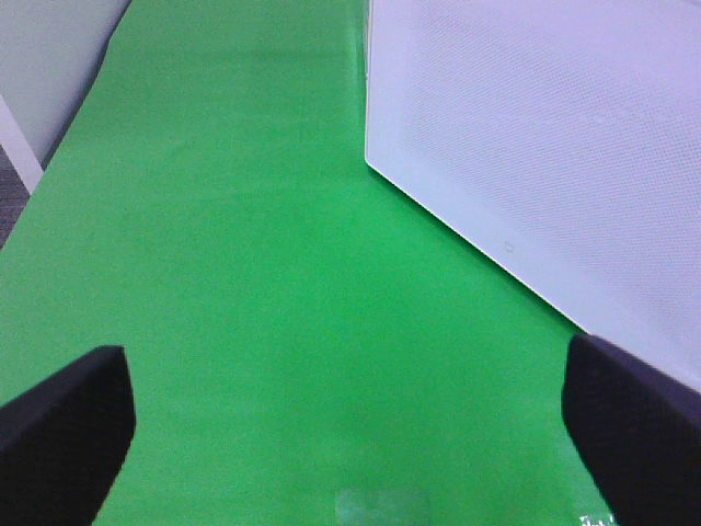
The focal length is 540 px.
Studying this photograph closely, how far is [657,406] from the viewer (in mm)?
90

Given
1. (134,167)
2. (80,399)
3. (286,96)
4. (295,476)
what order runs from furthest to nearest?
1. (286,96)
2. (134,167)
3. (295,476)
4. (80,399)

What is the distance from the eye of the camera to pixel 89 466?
102mm

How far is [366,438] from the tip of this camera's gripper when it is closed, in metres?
0.267

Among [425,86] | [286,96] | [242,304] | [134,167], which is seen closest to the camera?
[425,86]

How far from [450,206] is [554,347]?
0.432 feet

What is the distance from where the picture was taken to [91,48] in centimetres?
69.9

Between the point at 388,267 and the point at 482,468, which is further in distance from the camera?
the point at 388,267

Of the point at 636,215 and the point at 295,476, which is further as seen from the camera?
the point at 295,476

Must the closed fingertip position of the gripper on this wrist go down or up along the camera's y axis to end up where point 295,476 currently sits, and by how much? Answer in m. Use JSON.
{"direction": "down", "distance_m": 0.121}

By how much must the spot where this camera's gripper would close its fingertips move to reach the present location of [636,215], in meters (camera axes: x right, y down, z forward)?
(0.152, -0.044, 0.167)

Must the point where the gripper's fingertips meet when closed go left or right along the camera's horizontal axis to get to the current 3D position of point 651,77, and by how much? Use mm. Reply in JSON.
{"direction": "right", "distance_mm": 138}

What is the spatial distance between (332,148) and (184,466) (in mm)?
336

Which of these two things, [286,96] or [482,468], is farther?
[286,96]

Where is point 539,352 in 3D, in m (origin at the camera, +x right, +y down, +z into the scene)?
(0.143, 0.085, 0.407)

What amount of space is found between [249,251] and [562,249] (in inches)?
10.29

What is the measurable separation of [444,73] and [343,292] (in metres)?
0.188

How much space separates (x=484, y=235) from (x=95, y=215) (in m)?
0.358

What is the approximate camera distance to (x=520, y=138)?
325mm

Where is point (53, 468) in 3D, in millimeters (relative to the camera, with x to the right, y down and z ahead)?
(-49, 38, 91)

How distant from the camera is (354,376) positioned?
0.397 metres

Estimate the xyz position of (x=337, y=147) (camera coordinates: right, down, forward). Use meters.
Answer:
(-0.011, -0.097, 0.570)

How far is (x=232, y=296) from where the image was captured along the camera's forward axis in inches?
17.63

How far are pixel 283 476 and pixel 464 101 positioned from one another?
27.2 cm

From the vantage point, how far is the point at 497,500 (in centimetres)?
34.0

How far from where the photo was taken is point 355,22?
0.745m

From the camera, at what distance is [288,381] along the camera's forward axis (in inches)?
15.58
